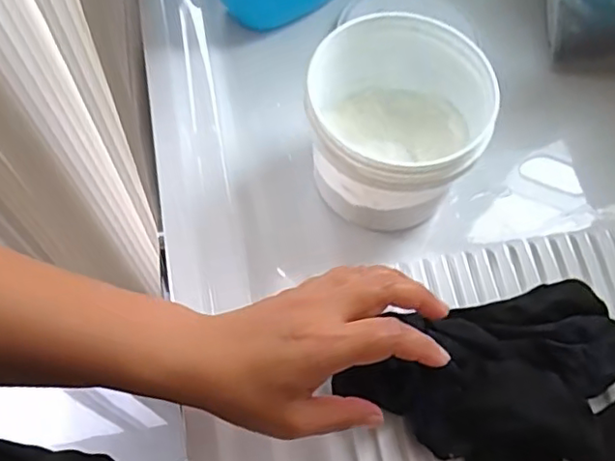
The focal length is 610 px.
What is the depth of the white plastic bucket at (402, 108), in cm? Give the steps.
Opposite edges: (402, 12), (402, 232)
True size ≈ 16.3 cm
Apparent size = 232 - 12 = 220 px
Depth = focal length × true size / apparent size = 610 × 16.3 / 220 = 45.2 cm
